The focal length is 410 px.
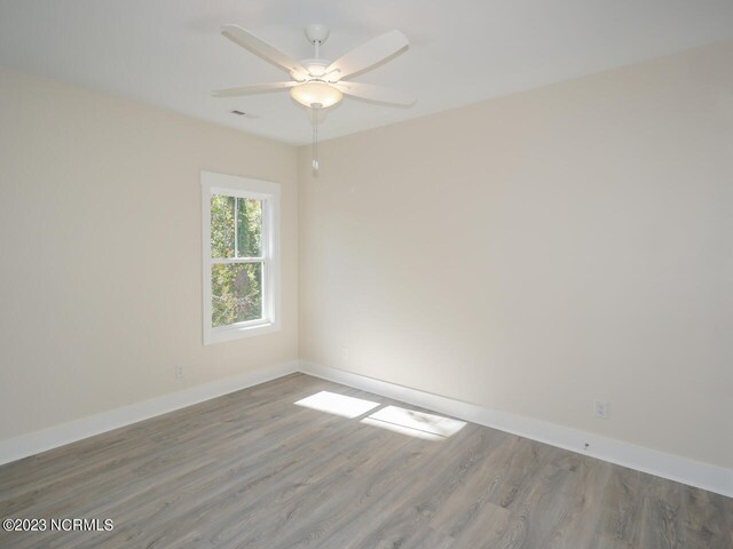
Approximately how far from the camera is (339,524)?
219cm

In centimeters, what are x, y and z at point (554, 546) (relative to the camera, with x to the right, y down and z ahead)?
(94, 136, 203)

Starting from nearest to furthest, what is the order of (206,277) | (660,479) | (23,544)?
(23,544), (660,479), (206,277)

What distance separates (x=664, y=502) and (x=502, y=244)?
1.90m

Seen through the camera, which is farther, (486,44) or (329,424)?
(329,424)

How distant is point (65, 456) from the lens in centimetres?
283

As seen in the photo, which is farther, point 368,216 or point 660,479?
point 368,216

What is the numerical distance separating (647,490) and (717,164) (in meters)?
1.99

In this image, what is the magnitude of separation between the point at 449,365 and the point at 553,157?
1876mm

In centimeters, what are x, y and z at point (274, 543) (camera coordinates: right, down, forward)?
(-46, 135, 204)

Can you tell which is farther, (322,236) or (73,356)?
(322,236)

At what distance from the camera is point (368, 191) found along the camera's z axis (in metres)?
4.08

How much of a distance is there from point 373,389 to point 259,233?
6.83 ft

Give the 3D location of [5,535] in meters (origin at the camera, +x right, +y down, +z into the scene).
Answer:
(-1.83, 1.32, 2.06)

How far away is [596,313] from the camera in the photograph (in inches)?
112

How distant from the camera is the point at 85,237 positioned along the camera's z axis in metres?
3.07

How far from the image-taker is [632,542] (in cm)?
205

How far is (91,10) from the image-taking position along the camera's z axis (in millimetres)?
2031

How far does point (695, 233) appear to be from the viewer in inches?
97.3

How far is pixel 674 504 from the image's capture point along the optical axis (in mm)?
2318

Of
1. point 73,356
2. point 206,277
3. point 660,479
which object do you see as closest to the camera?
point 660,479

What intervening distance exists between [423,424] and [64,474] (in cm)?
253

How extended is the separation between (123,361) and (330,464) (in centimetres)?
192
